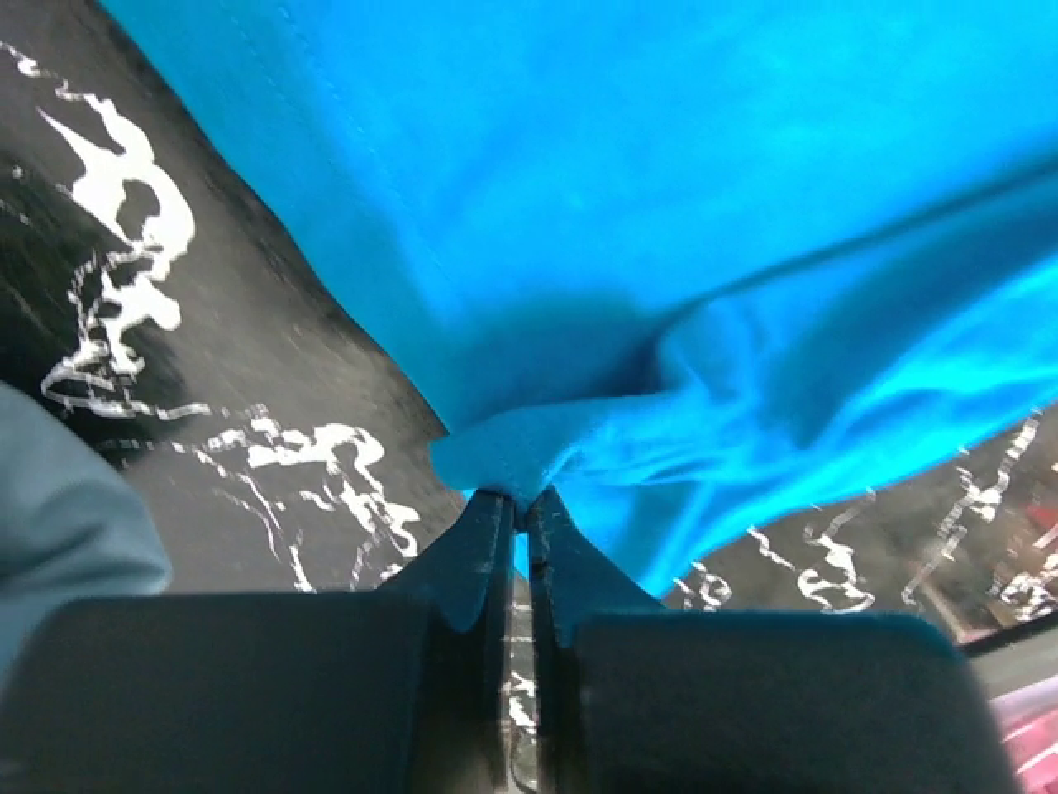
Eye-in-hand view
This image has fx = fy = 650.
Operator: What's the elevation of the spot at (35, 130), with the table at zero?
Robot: 0 millimeters
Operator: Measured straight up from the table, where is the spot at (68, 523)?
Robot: 21 millimeters
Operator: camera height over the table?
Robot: 116 millimeters
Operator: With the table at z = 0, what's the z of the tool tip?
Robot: 23 millimeters
